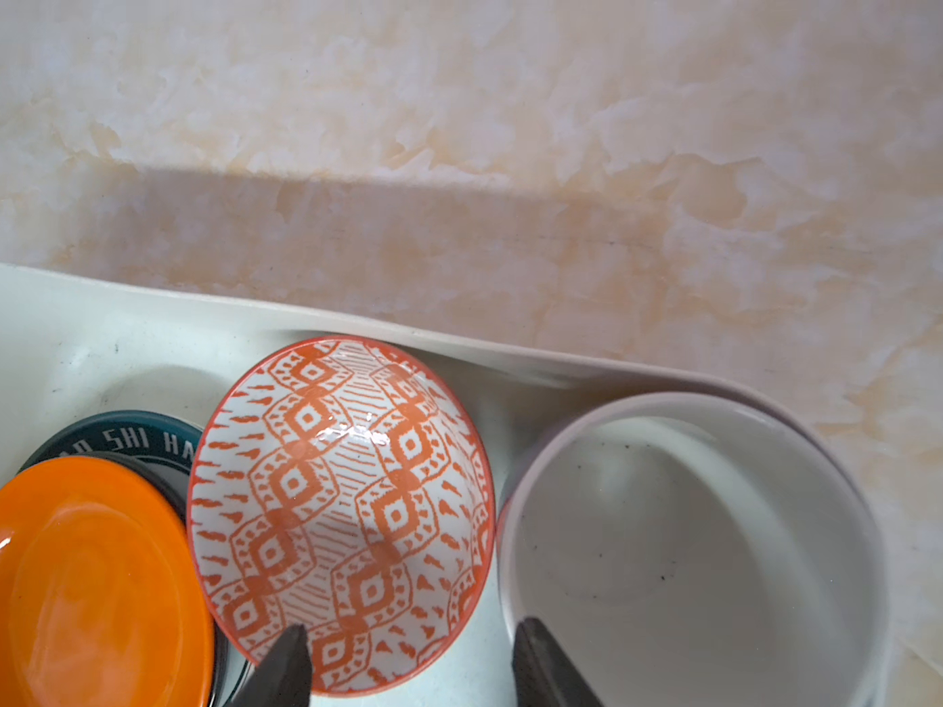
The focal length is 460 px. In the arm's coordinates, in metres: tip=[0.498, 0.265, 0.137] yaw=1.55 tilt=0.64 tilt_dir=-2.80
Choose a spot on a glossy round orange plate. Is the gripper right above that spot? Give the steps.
Glossy round orange plate: pixel (74, 634)
Where the gripper would land: (458, 564)
Error right in the image ≈ -0.189 m
Error up in the image ≈ -0.045 m
Image right, in the arm's axes = (cos(yaw), sin(yaw)) = (cos(1.55), sin(1.55)) = (0.021, 1.000)
Image up, in the arm's axes = (-sin(yaw), cos(yaw)) = (-1.000, 0.021)
Move = error right × image right + error up × image up = -0.189 × (0.021, 1.000) + (-0.045) × (-1.000, 0.021) = (0.041, -0.190) m
Target = tip + move = (0.498, 0.265) + (0.041, -0.190) = (0.539, 0.075) m
Distance to move = √(0.041² + (-0.190)²) = 0.194 m
Lined up (within 0.02 m)? 0.194 ≥ 0.02, so no
